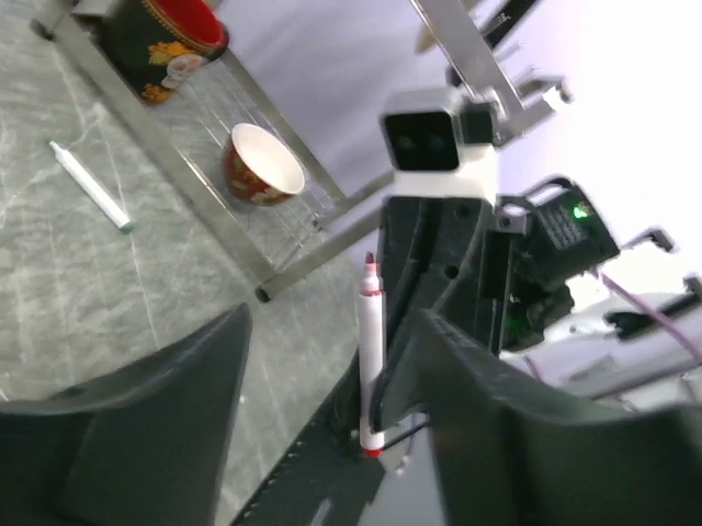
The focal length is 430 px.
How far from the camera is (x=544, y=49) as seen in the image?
2.235 ft

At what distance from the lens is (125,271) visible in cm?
40.2

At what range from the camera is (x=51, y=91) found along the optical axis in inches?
17.24

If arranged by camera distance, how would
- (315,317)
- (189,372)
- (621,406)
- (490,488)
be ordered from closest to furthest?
(490,488), (189,372), (315,317), (621,406)

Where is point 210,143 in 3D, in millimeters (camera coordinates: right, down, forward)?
(-201, -178, 618)

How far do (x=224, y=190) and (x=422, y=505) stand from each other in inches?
20.23

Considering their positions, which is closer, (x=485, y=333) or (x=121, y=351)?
(x=485, y=333)

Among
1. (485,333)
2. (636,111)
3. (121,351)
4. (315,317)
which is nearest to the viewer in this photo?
(485,333)

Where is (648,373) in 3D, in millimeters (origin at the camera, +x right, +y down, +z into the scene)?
(502, 180, 712)

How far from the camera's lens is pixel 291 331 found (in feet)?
1.84

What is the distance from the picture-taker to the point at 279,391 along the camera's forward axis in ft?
1.59

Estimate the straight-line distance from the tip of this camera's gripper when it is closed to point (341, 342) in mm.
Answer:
506

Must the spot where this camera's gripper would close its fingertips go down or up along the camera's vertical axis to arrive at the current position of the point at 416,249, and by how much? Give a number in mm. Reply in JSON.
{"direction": "up", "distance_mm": 26}

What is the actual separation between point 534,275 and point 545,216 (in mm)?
39

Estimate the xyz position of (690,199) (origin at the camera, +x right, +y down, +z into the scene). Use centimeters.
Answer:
(55.2, -10.7, 68.8)

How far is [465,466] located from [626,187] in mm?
777

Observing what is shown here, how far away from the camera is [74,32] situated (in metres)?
0.47

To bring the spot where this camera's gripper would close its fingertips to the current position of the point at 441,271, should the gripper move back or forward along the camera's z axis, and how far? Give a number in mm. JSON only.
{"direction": "forward", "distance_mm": 53}

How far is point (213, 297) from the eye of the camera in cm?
47.8

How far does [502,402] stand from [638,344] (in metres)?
0.85

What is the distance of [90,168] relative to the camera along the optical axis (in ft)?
1.41

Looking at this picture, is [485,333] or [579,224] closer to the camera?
[485,333]

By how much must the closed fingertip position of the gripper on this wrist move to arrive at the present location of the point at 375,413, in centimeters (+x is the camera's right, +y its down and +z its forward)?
(1.6, 3.8, 1.3)

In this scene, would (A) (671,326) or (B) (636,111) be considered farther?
(B) (636,111)

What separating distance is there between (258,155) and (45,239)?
11.63 inches

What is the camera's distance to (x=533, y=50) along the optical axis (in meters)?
0.69

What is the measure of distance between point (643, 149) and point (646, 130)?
0.094ft
